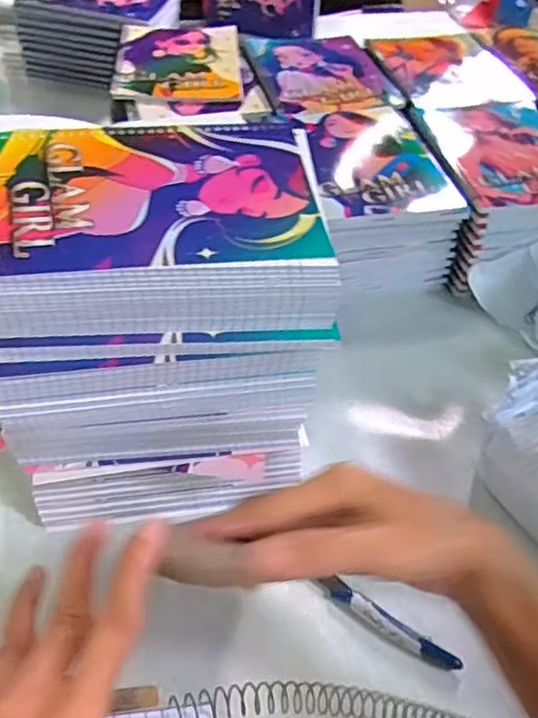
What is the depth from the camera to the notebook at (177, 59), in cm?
78.4
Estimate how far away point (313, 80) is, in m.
0.78
